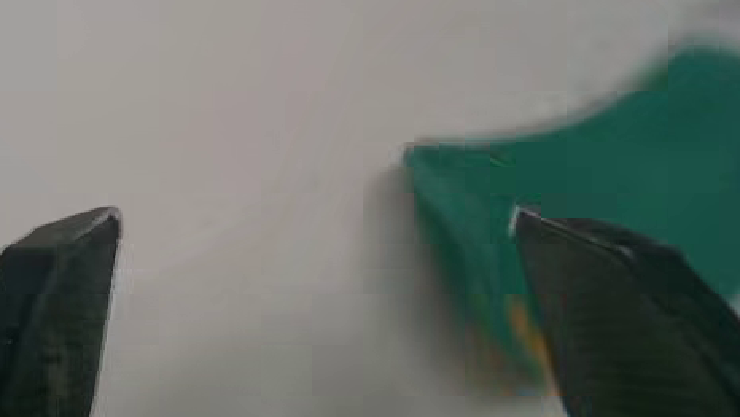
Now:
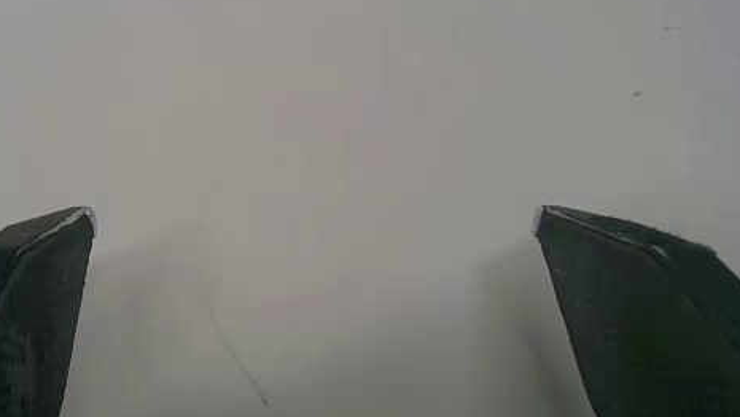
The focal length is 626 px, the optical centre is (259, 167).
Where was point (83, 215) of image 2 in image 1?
on the gripper
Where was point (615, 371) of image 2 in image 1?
on the gripper
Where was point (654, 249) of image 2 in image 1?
on the gripper
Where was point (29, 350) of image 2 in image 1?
on the gripper
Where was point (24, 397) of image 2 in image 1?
on the gripper
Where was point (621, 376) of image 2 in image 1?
on the gripper
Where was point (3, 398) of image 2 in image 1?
on the gripper
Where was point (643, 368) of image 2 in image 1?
on the gripper
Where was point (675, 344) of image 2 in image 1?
on the gripper
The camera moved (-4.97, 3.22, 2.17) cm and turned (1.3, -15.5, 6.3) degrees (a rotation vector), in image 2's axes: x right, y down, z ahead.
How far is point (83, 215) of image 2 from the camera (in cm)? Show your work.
Match in image 1: it moves with the camera, so can't triangulate
Depth by eye ~ 9.5 cm
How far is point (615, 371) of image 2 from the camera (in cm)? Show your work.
Match in image 1: it moves with the camera, so can't triangulate
Depth by eye ~ 7.8 cm
